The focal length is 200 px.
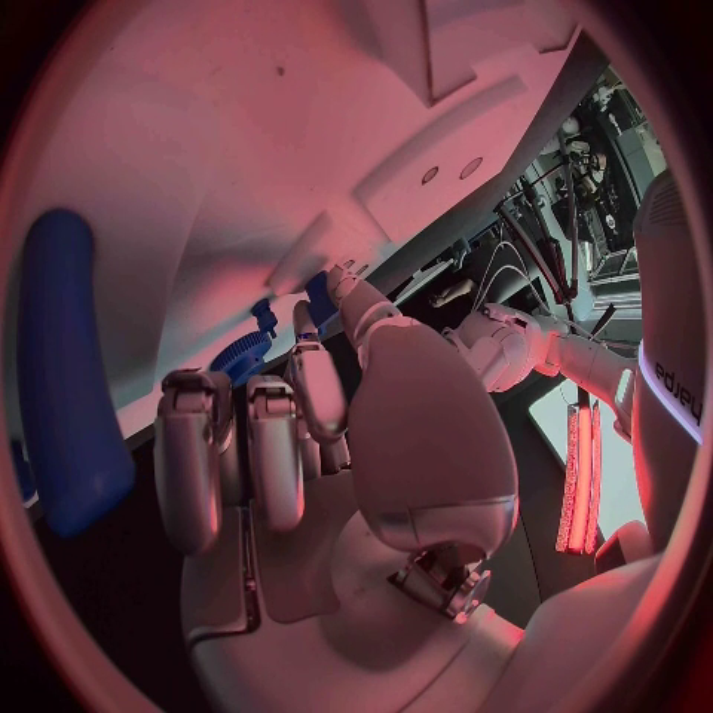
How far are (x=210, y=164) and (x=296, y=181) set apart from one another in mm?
34

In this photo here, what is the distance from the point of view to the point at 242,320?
0.128 metres

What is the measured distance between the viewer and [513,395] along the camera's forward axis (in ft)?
6.375

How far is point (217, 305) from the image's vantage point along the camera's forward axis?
9.1cm

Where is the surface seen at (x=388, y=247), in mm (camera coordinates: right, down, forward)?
(38, -88, 187)

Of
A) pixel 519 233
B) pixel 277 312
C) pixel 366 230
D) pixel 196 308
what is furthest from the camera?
pixel 519 233

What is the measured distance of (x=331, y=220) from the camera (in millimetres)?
92

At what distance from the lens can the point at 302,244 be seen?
0.319ft

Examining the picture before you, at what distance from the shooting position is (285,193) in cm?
6.5

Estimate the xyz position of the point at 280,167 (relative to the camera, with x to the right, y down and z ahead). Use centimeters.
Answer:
(-2.4, -5.0, 5.3)

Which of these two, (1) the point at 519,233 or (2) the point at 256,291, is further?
(1) the point at 519,233

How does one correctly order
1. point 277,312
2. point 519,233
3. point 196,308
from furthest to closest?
1. point 519,233
2. point 277,312
3. point 196,308

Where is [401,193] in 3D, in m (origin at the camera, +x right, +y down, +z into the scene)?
(0.029, -0.076, 0.099)

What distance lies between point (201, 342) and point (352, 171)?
11.7 centimetres

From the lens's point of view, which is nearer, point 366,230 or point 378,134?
point 378,134

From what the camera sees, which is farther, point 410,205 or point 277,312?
point 277,312

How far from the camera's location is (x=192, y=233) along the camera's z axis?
4.8 centimetres

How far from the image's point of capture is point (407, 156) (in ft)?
0.254

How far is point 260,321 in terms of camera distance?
0.412 ft

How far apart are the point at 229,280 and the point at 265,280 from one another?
0.087ft

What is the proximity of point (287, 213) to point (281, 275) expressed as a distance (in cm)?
3.7

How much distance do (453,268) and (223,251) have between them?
1.535m

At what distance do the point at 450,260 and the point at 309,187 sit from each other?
4.788 ft
